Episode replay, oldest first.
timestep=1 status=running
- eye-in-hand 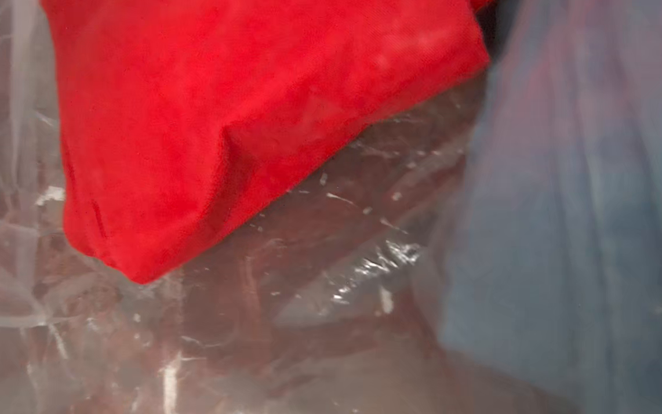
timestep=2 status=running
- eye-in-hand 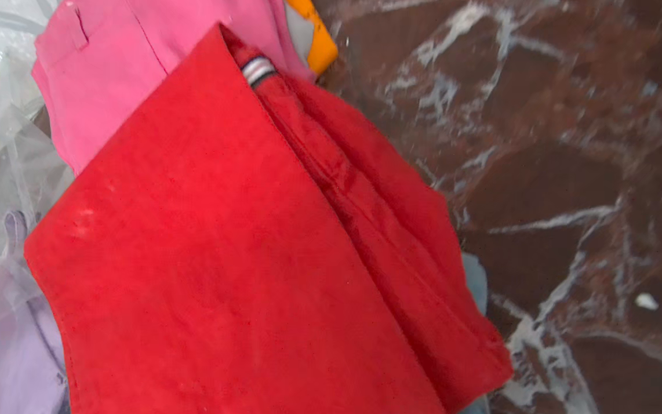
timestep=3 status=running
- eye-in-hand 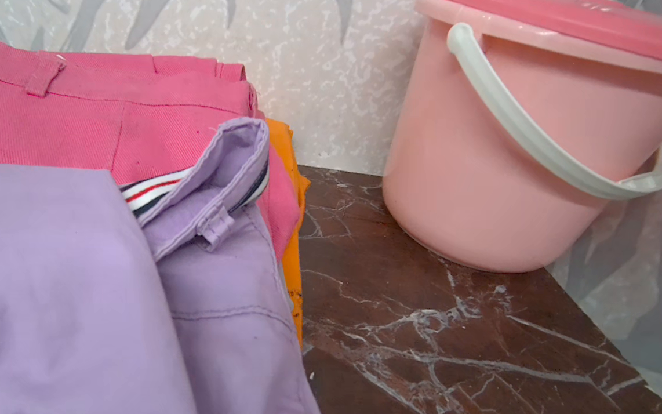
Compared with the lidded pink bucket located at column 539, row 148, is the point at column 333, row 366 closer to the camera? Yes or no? Yes.
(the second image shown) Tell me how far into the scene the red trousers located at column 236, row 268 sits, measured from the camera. Roughly 8.4 inches.
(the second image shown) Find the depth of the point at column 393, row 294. Roughly 7.6 inches.
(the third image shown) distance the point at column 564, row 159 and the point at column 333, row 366 Roughly 7.6 inches.
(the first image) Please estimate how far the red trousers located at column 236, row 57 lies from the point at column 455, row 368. Roughly 5.8 inches.
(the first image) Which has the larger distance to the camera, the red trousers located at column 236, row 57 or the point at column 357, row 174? The point at column 357, row 174.
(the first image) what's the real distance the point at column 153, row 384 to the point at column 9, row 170 Roughly 11.3 inches.
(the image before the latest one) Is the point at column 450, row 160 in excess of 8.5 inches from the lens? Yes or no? Yes.
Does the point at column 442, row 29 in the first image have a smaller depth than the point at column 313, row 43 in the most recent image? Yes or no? Yes.
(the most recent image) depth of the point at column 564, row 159 Roughly 11.6 inches.
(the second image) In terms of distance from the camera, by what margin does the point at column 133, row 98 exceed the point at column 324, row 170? Roughly 3.4 inches.
